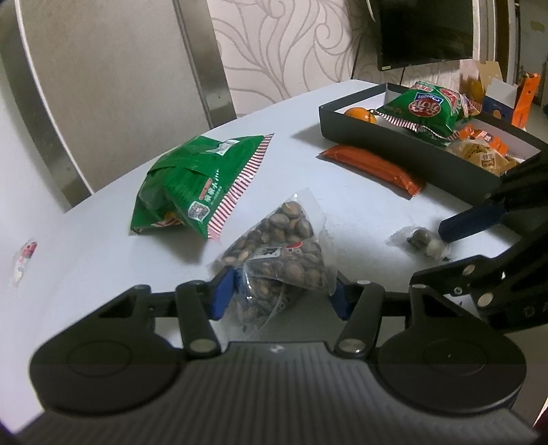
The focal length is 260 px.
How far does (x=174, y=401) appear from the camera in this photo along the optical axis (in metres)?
0.04

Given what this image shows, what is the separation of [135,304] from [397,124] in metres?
0.30

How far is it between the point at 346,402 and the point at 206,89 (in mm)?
494

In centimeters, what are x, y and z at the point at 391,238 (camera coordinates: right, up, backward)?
(8.9, -2.0, -18.5)

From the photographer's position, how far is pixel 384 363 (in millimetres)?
51

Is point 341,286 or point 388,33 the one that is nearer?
point 341,286

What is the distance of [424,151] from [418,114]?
6.9cm

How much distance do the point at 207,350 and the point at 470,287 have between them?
0.398 ft

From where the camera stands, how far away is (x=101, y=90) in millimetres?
324

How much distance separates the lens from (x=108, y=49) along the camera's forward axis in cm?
29.1

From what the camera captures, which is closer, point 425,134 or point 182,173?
point 182,173

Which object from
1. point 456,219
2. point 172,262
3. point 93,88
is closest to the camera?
point 456,219

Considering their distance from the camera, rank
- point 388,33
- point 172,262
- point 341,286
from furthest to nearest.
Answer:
1. point 388,33
2. point 172,262
3. point 341,286

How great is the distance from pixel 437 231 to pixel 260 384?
190 millimetres

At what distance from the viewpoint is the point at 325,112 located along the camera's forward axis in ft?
0.94

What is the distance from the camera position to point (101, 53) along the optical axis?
28.7 centimetres

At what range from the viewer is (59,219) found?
305mm

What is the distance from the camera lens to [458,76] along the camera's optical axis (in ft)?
3.32

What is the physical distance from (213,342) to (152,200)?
167mm

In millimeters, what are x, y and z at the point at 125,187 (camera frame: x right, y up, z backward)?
(-221, 37, -322)

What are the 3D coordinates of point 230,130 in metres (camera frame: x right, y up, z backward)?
(-0.074, 0.132, -0.387)

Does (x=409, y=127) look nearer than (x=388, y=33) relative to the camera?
Yes

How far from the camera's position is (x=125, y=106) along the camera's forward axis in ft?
1.20
